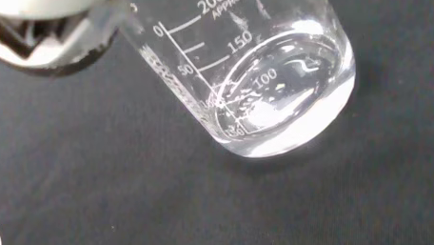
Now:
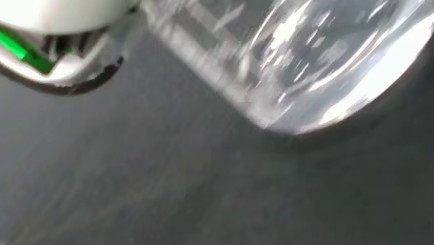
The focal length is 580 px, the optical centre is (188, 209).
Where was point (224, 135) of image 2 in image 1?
[191, 150]
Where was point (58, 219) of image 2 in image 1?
[38, 201]
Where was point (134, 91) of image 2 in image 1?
[106, 97]
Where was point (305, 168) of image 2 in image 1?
[257, 184]
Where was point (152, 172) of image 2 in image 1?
[129, 171]
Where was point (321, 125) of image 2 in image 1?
[269, 154]
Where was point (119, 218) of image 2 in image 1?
[100, 206]
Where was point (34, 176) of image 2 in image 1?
[7, 160]
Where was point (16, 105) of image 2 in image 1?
out of view
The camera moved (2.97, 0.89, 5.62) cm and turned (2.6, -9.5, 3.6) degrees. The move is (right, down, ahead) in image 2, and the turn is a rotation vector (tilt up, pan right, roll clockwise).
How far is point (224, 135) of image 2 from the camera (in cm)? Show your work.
In image 1: (191, 150)
Lens distortion: small
With the camera's turn undone = (191, 150) rotated by (-2.6, 9.5, -3.6) degrees = (285, 173)
Disparity in x = 285 − 224 = 61 px
Pixels from centre = 285 − 188 = 97 px
Depth = (focal length × move right − pixels from centre × move ahead) / disparity = (580 × 2.97 − 97 × 5.62) / 61 = (1722.6 − 545.14) / 61 = 1177.46 / 61 = 19.3 cm
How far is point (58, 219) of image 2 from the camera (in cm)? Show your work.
In image 1: (38, 201)
Lens distortion: small
With the camera's turn undone = (38, 201) rotated by (-2.6, 9.5, -3.6) degrees = (138, 233)
Disparity in x = 138 − 58 = 80 px
Pixels from centre = 138 − 188 = -50 px
Depth = (focal length × move right − pixels from centre × move ahead) / disparity = (580 × 2.97 − (-50) × 5.62) / 80 = (1722.6 − (-281)) / 80 = 2003.6 / 80 = 25.0 cm
